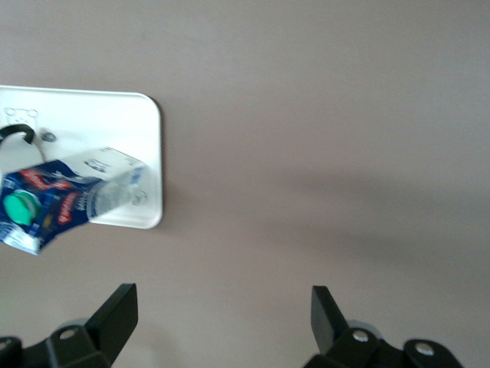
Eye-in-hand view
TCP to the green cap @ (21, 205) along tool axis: 5.4 in
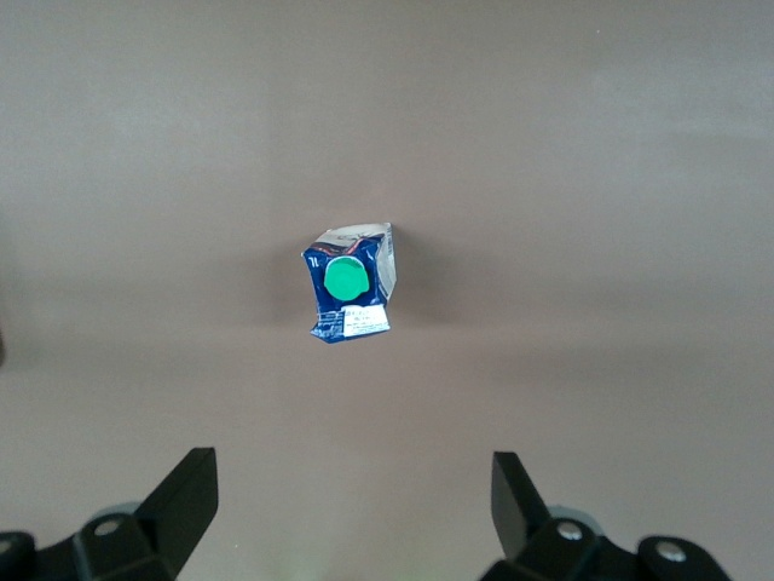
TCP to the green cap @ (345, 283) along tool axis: 7.9 in
